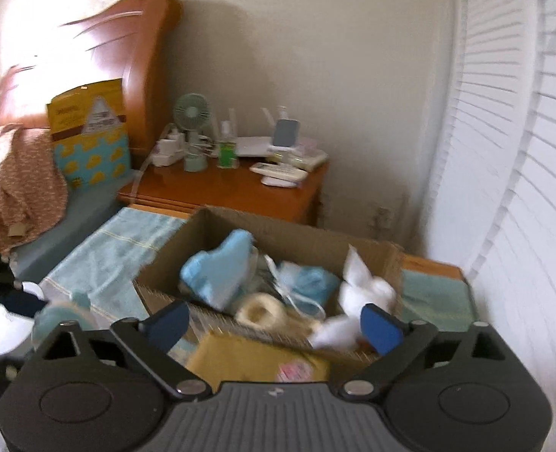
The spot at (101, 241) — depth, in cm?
approximately 38.5cm

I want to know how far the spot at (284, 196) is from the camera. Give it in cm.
approximately 63.2cm

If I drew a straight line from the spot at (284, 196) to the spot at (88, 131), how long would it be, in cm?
approximately 60.4cm

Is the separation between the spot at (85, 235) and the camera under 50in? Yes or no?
yes

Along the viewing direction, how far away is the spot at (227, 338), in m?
approximately 0.193m

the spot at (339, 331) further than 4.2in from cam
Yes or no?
yes

